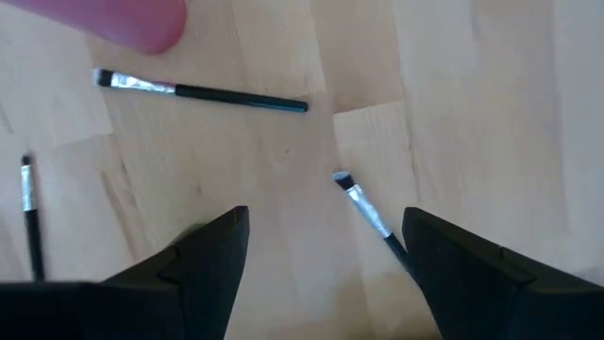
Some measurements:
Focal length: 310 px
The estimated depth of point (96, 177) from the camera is 0.204 meters.
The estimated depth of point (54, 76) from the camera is 0.194 meters.
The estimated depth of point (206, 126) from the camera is 0.197 meters.
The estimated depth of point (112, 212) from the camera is 0.208 meters.
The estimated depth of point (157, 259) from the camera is 0.067 meters.
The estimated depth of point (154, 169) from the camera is 0.202 meters.
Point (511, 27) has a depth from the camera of 0.183 meters.
